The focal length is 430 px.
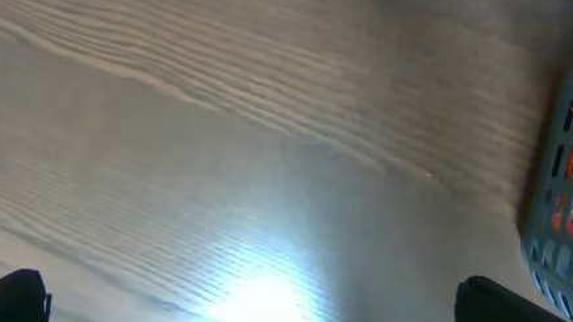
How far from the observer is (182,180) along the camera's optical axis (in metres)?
0.409

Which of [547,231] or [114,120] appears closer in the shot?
[547,231]

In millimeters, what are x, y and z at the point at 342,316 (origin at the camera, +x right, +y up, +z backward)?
(50, -143, -405)

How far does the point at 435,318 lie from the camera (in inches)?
15.78

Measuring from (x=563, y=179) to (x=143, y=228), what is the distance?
1.175ft

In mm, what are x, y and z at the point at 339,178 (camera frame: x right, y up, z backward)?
(48, -15, -402)

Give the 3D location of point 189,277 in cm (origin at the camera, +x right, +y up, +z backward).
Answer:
(-9.4, -11.3, -41.1)

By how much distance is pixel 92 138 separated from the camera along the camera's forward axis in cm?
41.2

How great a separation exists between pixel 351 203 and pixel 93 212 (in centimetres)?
25.2

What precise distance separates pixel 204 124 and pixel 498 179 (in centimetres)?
27.2

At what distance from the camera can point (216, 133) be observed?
0.406m

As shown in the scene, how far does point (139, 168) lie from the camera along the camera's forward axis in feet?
1.347

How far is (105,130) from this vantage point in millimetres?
411

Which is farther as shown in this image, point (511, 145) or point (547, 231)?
point (511, 145)

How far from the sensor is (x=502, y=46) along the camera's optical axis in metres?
0.393

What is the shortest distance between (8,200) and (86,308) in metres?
0.137

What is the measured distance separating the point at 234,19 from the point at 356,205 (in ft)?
0.692

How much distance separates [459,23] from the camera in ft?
1.292

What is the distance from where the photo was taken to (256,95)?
1.324 feet

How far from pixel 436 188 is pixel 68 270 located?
1.199 feet
